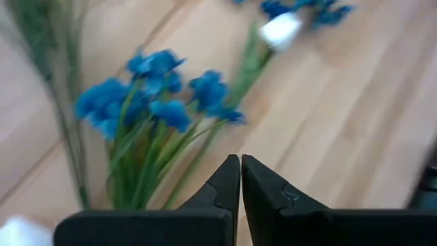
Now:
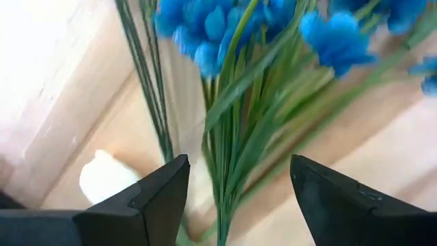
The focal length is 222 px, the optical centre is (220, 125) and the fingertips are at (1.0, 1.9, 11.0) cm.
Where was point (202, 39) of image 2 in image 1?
[105, 117]
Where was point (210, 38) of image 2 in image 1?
[110, 116]
